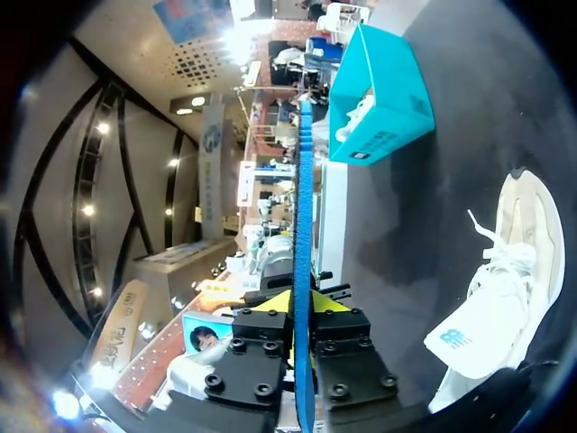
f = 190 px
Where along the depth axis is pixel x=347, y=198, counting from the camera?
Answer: Its depth is about 84.3 cm.
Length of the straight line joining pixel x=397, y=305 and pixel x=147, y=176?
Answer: Somewhere around 684.0 cm.
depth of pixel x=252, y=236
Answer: Around 161.5 cm.
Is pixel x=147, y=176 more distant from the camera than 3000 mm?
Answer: Yes
